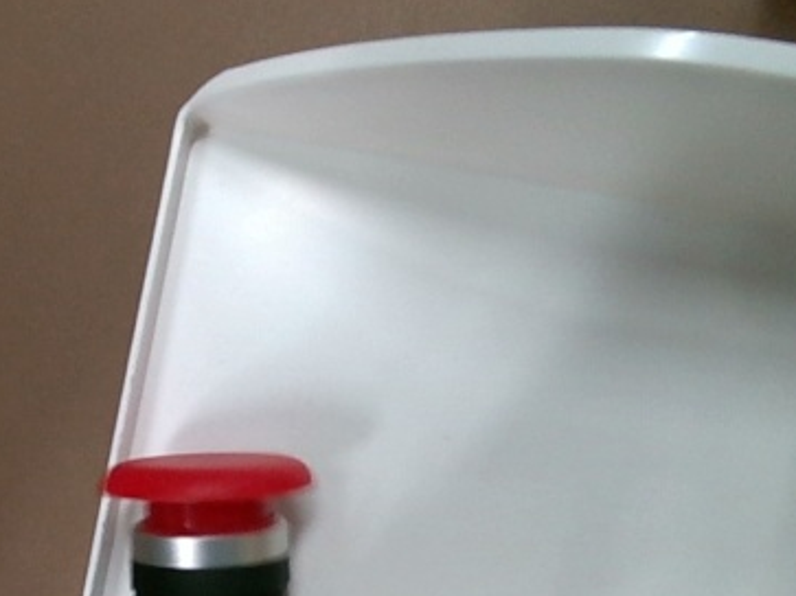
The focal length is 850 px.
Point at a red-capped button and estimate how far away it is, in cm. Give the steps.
Pixel: (202, 496)
Opposite edges: (108, 495), (290, 495)
Apparent size = 290 - 108 = 182 px
Actual size ≈ 3.1 cm
Depth = focal length · actual size / apparent size = 850 · 3.1 / 182 = 14.5 cm
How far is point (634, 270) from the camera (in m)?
0.169
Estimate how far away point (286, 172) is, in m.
0.169
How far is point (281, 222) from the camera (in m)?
0.169
